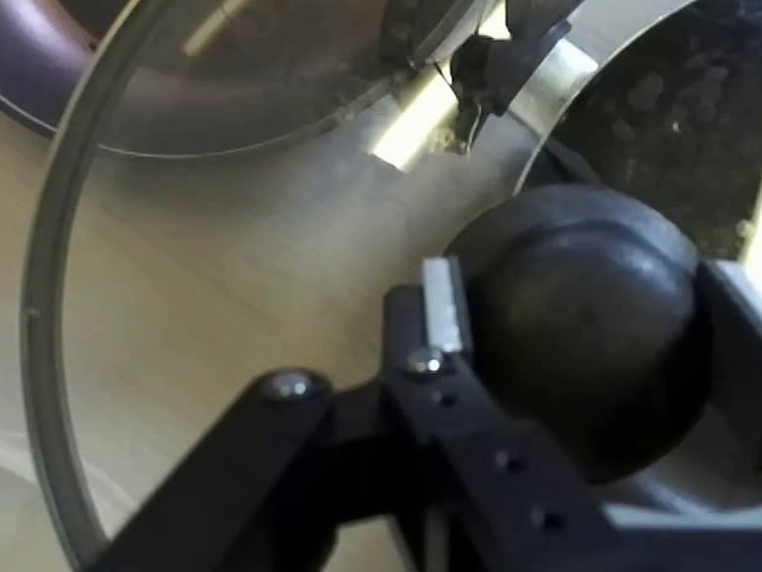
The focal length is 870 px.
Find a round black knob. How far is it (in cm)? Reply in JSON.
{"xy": [588, 325], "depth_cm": 15.2}
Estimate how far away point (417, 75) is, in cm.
23.9
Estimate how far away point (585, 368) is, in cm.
15.1
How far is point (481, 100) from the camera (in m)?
0.239
